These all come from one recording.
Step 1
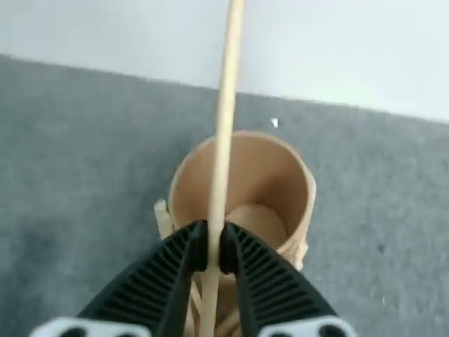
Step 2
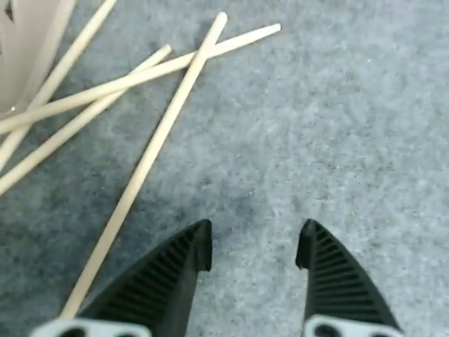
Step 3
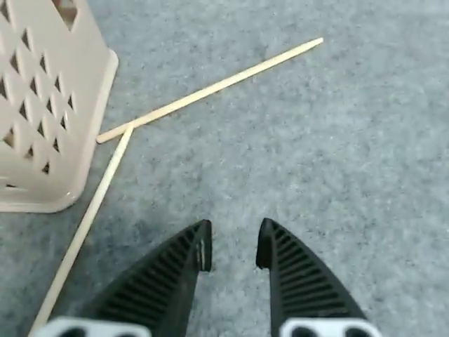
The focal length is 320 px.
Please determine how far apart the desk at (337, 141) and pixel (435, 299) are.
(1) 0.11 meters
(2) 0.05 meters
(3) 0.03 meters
(1)
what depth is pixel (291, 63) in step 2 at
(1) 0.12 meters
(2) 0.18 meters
(2)
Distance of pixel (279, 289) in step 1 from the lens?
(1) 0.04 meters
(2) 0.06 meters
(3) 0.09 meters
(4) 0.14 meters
(3)
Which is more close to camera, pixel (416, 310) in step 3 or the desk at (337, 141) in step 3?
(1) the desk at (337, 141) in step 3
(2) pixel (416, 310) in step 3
(2)
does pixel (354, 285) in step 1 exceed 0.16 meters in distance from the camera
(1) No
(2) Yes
(2)
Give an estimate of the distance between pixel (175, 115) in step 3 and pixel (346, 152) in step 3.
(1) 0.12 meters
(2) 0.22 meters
(1)
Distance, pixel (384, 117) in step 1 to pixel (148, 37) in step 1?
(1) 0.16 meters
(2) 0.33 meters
(2)
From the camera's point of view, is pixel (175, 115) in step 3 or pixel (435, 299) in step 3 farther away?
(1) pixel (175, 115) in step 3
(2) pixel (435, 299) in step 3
(1)
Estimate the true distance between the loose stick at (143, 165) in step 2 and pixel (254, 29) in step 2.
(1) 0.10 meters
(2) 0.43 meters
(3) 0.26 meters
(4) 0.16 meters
(1)
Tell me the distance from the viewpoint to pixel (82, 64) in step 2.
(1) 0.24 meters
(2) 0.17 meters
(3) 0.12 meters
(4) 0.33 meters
(2)
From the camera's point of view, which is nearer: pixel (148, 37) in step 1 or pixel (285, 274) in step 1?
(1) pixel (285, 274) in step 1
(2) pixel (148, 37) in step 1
(1)
